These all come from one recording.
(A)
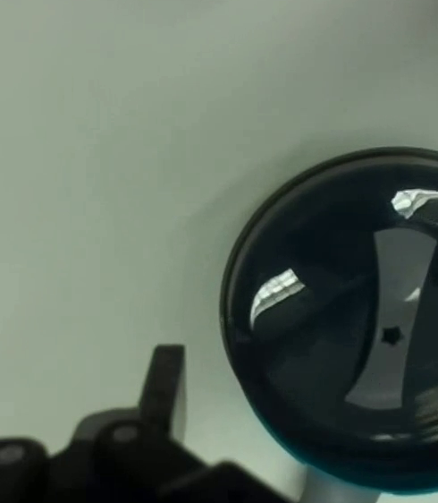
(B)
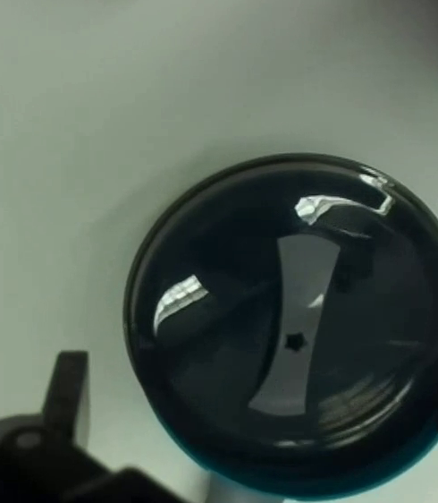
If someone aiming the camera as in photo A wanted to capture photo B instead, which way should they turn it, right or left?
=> right
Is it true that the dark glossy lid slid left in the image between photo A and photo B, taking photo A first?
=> yes
